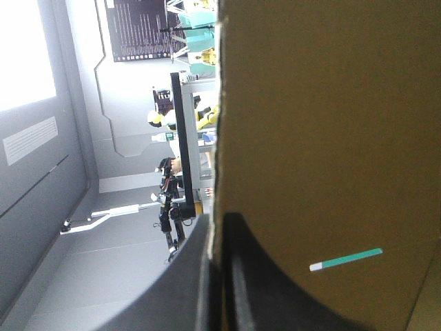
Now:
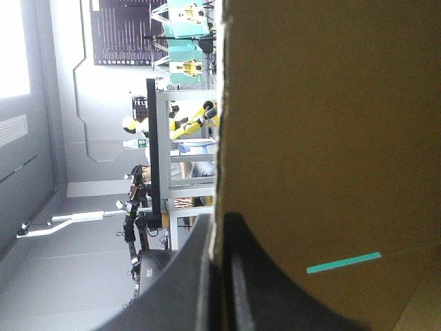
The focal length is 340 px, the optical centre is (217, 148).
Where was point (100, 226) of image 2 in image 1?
[137, 218]
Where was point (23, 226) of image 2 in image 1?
[66, 223]
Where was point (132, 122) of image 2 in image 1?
[157, 116]
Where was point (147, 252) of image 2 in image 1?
[183, 241]
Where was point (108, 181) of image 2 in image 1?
[137, 174]
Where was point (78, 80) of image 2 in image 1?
[100, 79]
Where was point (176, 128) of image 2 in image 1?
[199, 118]
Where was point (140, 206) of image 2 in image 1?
[173, 197]
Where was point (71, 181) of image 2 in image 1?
[102, 177]
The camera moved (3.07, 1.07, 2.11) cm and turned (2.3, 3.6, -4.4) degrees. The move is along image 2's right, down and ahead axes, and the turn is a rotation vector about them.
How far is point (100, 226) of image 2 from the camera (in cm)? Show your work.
In image 1: (137, 218)
Lens distortion: small
Corrected for the turn = (137, 218) rotated by (-2.3, -3.6, 4.4) degrees = (107, 226)
Parallax in x = 107 - 100 = 7 px, too small to triangulate
Estimated depth ≈ 396.6 cm
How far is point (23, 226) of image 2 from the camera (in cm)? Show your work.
In image 1: (66, 223)
Lens distortion: small
Corrected for the turn = (66, 223) rotated by (-2.3, -3.6, 4.4) degrees = (32, 227)
Parallax in x = 32 - 23 = 9 px, too small to triangulate
Estimated depth ≈ 205.9 cm
